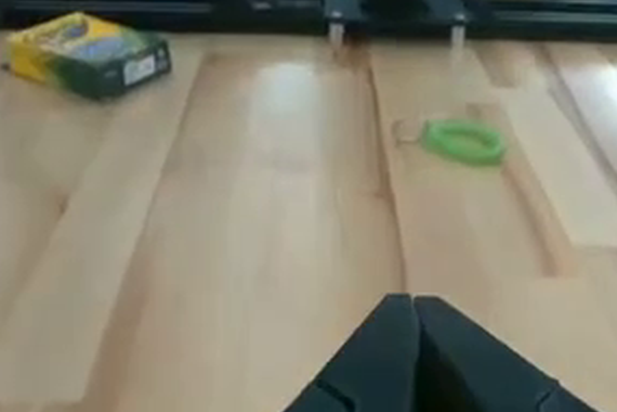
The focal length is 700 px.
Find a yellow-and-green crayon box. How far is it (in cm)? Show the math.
Location: (87, 53)
Edges: (14, 35), (158, 77)
Span in pixels = √((158 - 14)² + (77 - 35)²) = 150 px
True span ≈ 11.1 cm
Distance from the camera = focal length × true span / span in pixels = 700 × 11.1 / 150 = 51.8 cm
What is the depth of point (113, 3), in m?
0.62
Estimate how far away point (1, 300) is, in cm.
32.6
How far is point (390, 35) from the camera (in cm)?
62.3
